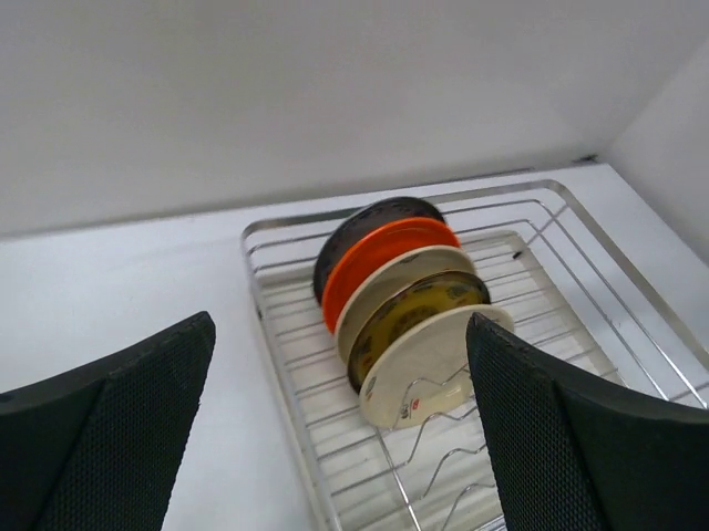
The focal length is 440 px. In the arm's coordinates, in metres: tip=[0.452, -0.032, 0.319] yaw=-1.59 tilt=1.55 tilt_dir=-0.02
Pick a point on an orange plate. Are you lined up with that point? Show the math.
Orange plate: at (400, 237)
Where the gripper would land if lowered straight down: (254, 494)
Error right in the image: about 0.083 m
Error up in the image: about 0.177 m
Image right, in the arm's axes = (cos(yaw), sin(yaw)) = (cos(-1.59), sin(-1.59)) = (-0.019, -1.000)
Image up, in the arm's axes = (-sin(yaw), cos(yaw)) = (1.000, -0.019)
Move = error right * image right + error up * image up = 0.083 * (-0.019, -1.000) + 0.177 * (1.000, -0.019) = (0.175, -0.086) m
Target = tip + move = (0.452, -0.032) + (0.175, -0.086) = (0.627, -0.118) m
Length of the move = sqrt(0.175^2 + (-0.086)^2) = 0.195 m
Lined up (within 0.02 m)? 0.195 >= 0.02, so no
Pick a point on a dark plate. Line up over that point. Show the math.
Dark plate: at (392, 209)
Where the gripper would land if lowered straight down: (254, 494)
Error right in the image: about 0.073 m
Error up in the image: about 0.199 m
Image right, in the arm's axes = (cos(yaw), sin(yaw)) = (cos(-1.59), sin(-1.59)) = (-0.019, -1.000)
Image up, in the arm's axes = (-sin(yaw), cos(yaw)) = (1.000, -0.019)
Move = error right * image right + error up * image up = 0.073 * (-0.019, -1.000) + 0.199 * (1.000, -0.019) = (0.198, -0.077) m
Target = tip + move = (0.452, -0.032) + (0.198, -0.077) = (0.650, -0.109) m
Length of the move = sqrt(0.198^2 + (-0.077)^2) = 0.212 m
Lined up already (within 0.02 m)? 0.212 >= 0.02, so no
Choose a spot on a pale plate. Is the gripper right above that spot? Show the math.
Pale plate: at (422, 262)
Where the gripper would land if lowered straight down: (254, 494)
Error right in the image: about 0.102 m
Error up in the image: about 0.154 m
Image right, in the arm's axes = (cos(yaw), sin(yaw)) = (cos(-1.59), sin(-1.59)) = (-0.019, -1.000)
Image up, in the arm's axes = (-sin(yaw), cos(yaw)) = (1.000, -0.019)
Move = error right * image right + error up * image up = 0.102 * (-0.019, -1.000) + 0.154 * (1.000, -0.019) = (0.152, -0.105) m
Target = tip + move = (0.452, -0.032) + (0.152, -0.105) = (0.604, -0.137) m
Length of the move = sqrt(0.152^2 + (-0.105)^2) = 0.185 m
Lined up (within 0.02 m)? 0.185 >= 0.02, so no
